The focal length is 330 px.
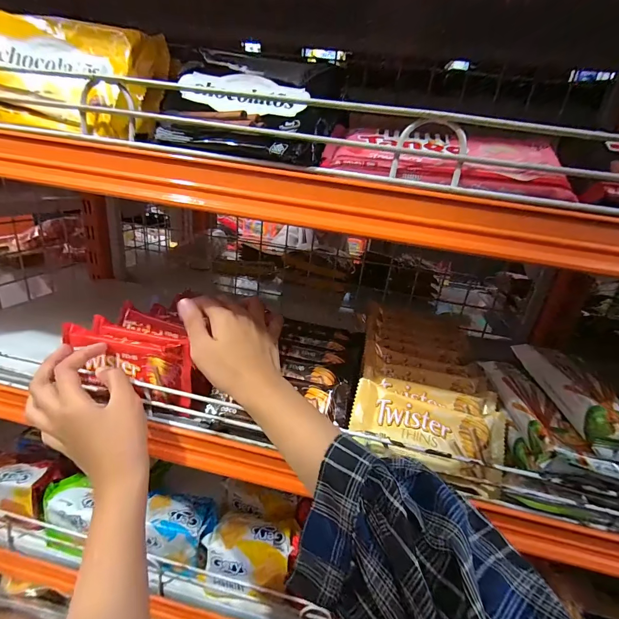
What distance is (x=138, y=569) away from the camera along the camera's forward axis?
0.847 ft

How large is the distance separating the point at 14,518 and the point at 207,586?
30.5 centimetres

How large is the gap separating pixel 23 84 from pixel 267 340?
0.287 metres

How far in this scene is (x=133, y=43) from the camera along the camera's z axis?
0.262 m

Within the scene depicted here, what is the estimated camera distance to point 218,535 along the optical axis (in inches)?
17.93

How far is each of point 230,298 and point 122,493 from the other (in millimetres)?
201

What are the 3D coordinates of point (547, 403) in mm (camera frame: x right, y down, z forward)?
(235, 93, 329)

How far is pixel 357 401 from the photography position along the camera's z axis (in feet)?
1.117

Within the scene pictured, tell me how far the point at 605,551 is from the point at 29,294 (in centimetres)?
88.3

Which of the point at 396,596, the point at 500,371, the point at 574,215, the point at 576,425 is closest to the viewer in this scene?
the point at 396,596

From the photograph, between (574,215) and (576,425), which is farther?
(576,425)

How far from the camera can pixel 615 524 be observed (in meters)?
0.288

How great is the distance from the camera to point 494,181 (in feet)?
0.729

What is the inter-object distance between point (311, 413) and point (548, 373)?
0.251 metres

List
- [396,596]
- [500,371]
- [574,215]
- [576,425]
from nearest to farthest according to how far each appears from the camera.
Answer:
[396,596]
[574,215]
[576,425]
[500,371]

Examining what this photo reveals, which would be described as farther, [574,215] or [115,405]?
[115,405]

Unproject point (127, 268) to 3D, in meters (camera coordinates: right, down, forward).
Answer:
(-0.402, -0.090, 0.732)

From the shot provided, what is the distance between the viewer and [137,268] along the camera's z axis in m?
0.745

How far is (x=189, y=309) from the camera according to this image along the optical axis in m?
0.320

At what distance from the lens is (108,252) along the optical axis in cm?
69.9

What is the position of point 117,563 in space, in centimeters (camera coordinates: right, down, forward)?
(-14.3, 19.0, 24.8)

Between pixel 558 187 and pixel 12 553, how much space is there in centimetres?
81.0

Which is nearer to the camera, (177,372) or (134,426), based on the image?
(134,426)
